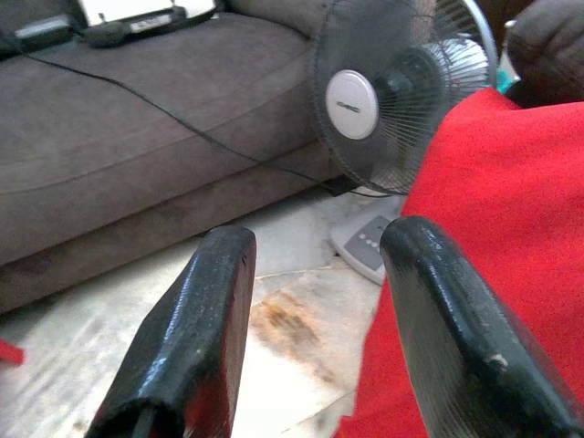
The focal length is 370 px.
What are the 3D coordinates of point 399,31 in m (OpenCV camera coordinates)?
(0.138, -0.253, 0.492)

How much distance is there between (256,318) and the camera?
2.450ft

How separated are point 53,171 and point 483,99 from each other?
2.024 ft

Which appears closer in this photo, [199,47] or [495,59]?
[495,59]

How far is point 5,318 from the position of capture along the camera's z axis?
79.9 centimetres

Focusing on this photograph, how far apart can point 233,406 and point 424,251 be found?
0.166ft

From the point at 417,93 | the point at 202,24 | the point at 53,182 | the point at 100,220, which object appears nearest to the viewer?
the point at 417,93

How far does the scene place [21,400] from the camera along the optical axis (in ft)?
2.19

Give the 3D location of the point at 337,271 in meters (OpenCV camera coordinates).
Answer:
(0.090, 0.112, 0.812)

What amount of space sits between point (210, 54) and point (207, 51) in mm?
11

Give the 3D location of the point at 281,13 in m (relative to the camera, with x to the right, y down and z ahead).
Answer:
(-0.029, -0.422, 0.747)

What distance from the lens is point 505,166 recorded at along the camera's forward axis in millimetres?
292

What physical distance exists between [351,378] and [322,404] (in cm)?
6.7

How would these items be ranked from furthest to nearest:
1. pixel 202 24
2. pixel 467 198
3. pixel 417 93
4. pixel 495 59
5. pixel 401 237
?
pixel 202 24
pixel 417 93
pixel 495 59
pixel 467 198
pixel 401 237

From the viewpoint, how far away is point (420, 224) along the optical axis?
94 millimetres

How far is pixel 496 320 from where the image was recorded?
0.06 meters

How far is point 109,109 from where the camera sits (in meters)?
0.61

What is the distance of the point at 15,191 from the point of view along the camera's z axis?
57.0 cm

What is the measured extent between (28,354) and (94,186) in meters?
0.39

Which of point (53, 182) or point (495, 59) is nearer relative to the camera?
point (495, 59)

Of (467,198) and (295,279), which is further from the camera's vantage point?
(295,279)

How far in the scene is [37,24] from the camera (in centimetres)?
73.7

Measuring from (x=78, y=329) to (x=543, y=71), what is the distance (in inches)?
34.69
